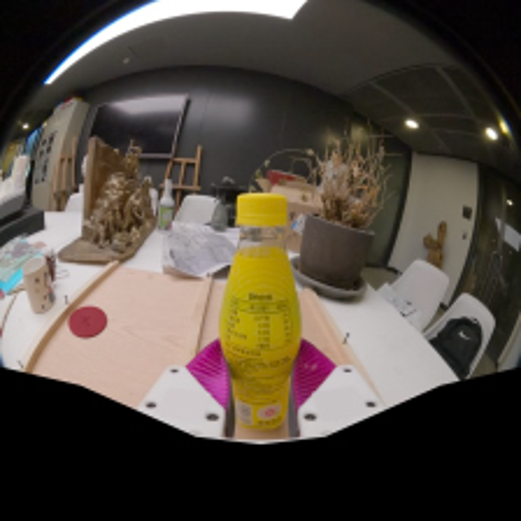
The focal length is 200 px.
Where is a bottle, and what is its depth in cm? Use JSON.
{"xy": [259, 322], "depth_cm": 10.7}
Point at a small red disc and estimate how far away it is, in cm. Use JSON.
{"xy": [96, 322], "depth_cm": 26.1}
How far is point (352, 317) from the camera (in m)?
0.471
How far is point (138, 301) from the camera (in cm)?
36.3
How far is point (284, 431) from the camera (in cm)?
17.8
